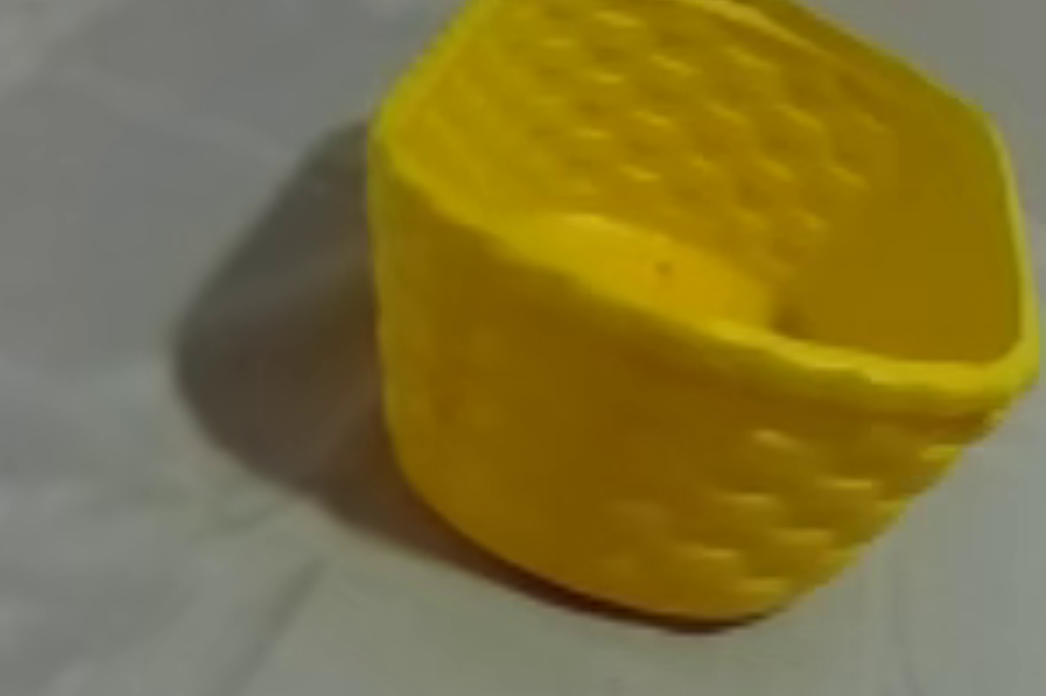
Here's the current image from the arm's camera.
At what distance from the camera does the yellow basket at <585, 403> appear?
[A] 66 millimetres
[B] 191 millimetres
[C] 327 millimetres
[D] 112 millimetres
C
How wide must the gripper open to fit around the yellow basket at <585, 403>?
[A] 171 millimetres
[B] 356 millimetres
A
